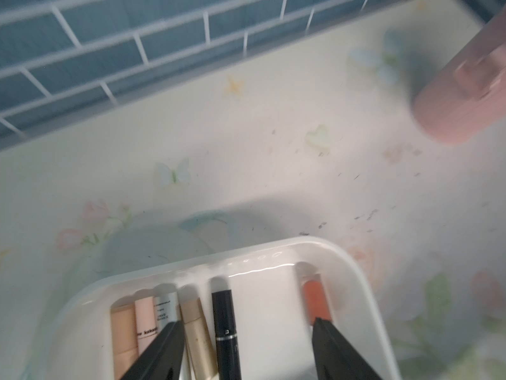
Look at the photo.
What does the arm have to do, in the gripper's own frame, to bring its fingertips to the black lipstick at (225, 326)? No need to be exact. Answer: left 2 centimeters, down 9 centimeters, forward 6 centimeters
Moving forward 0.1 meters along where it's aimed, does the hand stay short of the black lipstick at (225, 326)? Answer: no
